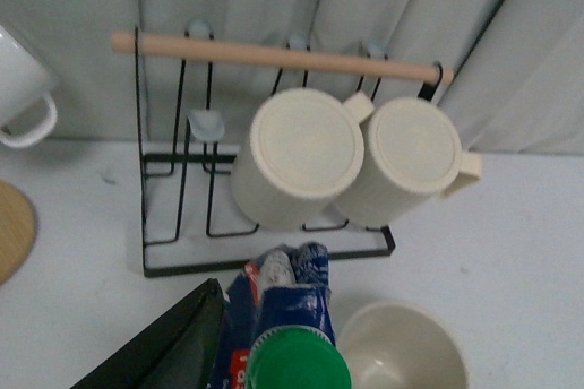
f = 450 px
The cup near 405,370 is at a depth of 0.35 meters.
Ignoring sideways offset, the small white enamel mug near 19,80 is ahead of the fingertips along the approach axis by 0.18 meters.
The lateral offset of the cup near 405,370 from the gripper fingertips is 0.03 meters right.
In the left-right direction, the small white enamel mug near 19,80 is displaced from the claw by 0.21 meters left.
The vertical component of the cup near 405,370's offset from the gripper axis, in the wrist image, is 0.23 meters down.
